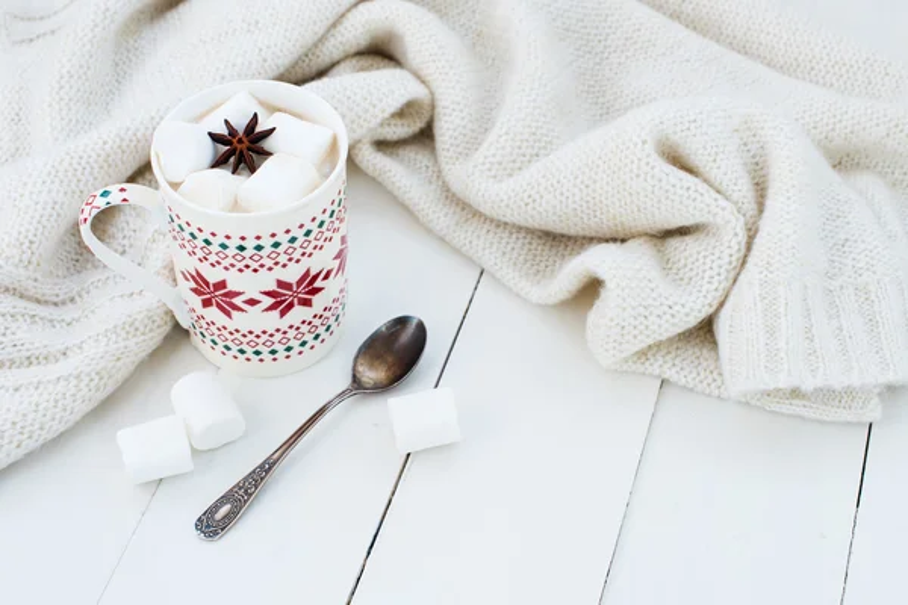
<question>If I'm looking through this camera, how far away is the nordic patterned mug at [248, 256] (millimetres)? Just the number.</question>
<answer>610</answer>
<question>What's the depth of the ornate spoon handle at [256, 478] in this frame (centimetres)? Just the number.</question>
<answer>63.1</answer>
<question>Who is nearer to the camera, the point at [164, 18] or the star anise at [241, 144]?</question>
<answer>star anise at [241, 144]</answer>
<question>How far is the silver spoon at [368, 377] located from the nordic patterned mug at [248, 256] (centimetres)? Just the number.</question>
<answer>8.6</answer>
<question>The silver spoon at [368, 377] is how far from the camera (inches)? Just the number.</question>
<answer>26.3</answer>
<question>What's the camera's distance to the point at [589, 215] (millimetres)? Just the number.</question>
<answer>692</answer>
